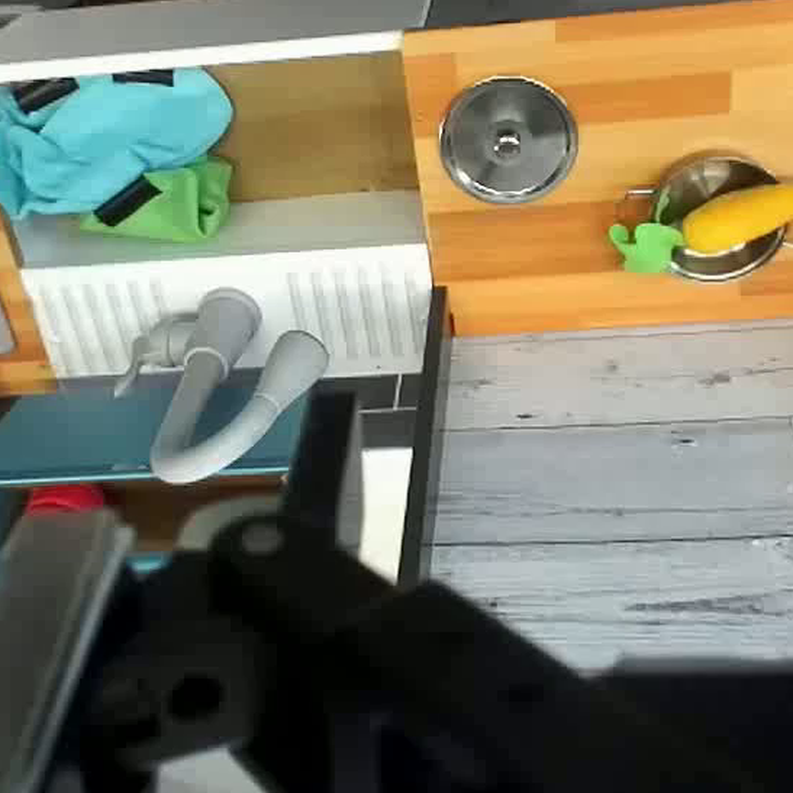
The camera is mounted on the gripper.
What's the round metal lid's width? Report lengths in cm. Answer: 9.7
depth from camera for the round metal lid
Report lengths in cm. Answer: 75.2
